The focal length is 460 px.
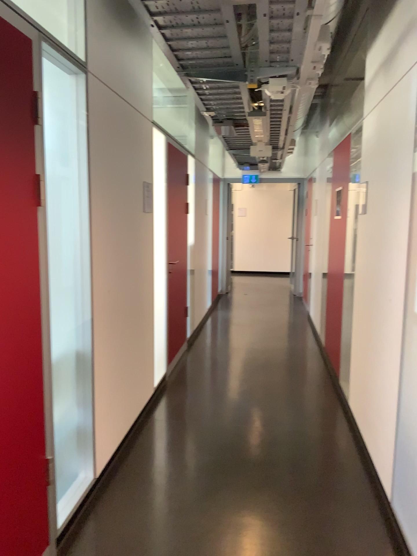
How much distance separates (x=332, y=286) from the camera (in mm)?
4184

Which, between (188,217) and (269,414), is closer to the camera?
(269,414)

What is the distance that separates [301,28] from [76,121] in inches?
45.0

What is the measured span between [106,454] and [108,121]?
6.02 ft

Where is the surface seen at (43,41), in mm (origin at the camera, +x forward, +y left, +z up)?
(1856, 664, 941)

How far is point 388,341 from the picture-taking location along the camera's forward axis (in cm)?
225

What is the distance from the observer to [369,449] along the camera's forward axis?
2.63 metres

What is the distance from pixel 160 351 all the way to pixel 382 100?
2.54 meters

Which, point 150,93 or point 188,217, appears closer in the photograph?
point 150,93

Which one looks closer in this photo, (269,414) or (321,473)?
(321,473)

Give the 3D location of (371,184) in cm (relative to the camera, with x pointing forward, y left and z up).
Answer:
(279, -97, 55)

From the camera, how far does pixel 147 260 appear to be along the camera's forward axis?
3477 mm

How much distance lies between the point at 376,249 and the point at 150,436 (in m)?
1.85

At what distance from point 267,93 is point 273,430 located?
2.26 metres

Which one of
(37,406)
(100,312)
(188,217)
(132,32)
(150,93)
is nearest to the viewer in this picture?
(37,406)

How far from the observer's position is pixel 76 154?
2.23 metres

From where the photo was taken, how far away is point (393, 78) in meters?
2.37

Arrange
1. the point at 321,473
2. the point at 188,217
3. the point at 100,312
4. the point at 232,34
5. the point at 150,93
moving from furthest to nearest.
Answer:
the point at 188,217 > the point at 150,93 > the point at 321,473 > the point at 100,312 > the point at 232,34

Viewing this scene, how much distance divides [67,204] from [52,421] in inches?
39.8

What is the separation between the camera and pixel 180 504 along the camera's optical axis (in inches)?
93.6

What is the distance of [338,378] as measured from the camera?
3869mm

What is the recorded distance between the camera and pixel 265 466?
2.72 metres

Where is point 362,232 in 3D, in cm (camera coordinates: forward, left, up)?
(302, -100, 29)
